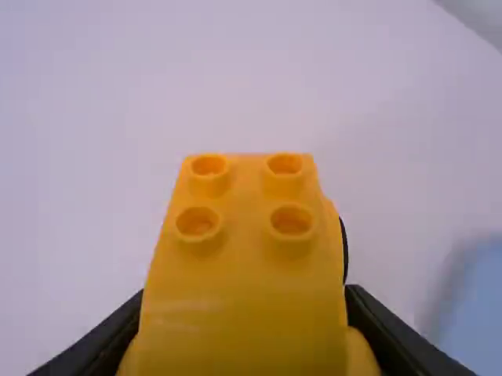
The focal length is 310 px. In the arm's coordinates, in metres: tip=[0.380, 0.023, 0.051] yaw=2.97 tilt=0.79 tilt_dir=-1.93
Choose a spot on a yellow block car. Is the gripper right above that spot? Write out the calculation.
Yellow block car: at (244, 267)
Spot straight below the gripper: (254, 304)
Error right in the image ≈ -0.008 m
Error up in the image ≈ 0.008 m
Image right, in the arm's axes = (cos(yaw), sin(yaw)) = (cos(2.97), sin(2.97)) = (-0.985, 0.171)
Image up, in the arm's axes = (-sin(yaw), cos(yaw)) = (-0.171, -0.985)
Move = error right × image right + error up × image up = -0.008 × (-0.985, 0.171) + 0.008 × (-0.171, -0.985) = (0.007, -0.009) m
New position = tip + move = (0.380, 0.023) + (0.007, -0.009) = (0.387, 0.014) m
Distance to move = √(0.007² + (-0.009)²) = 0.011 m
Lined up (within 0.02 m)? 0.011 < 0.02, so yes
